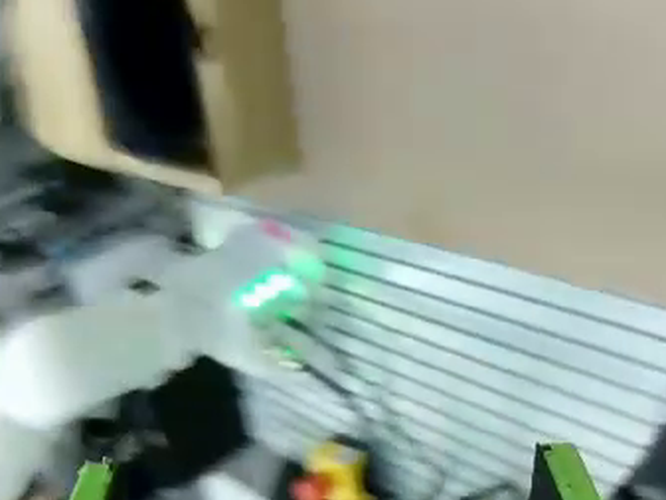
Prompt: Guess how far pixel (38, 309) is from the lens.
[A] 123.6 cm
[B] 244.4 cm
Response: B

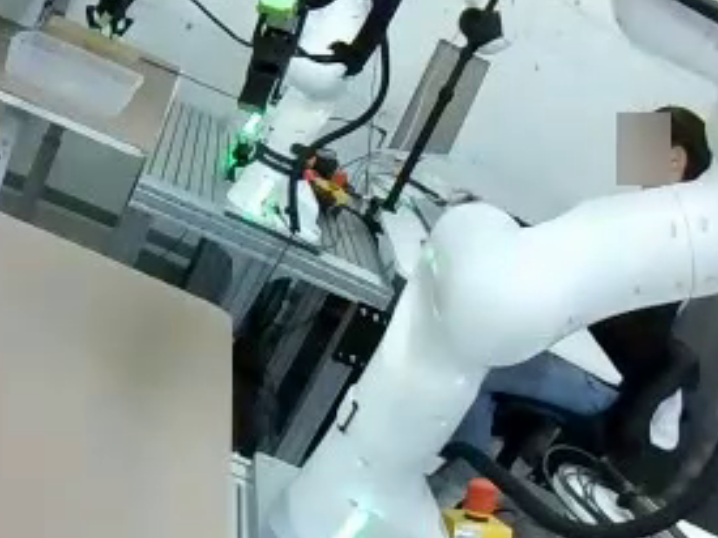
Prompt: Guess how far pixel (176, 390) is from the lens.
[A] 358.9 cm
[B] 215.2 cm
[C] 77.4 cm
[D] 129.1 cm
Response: C

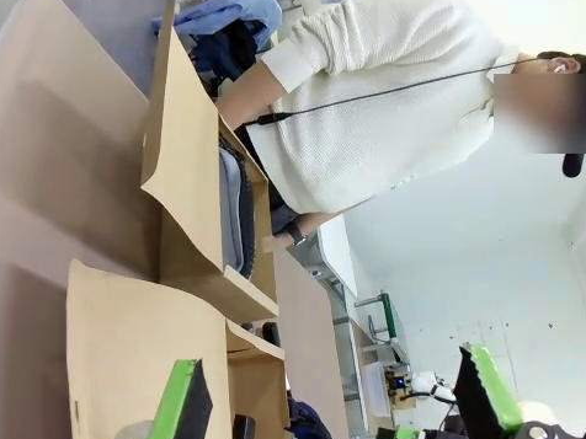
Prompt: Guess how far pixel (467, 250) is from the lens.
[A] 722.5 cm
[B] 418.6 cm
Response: B

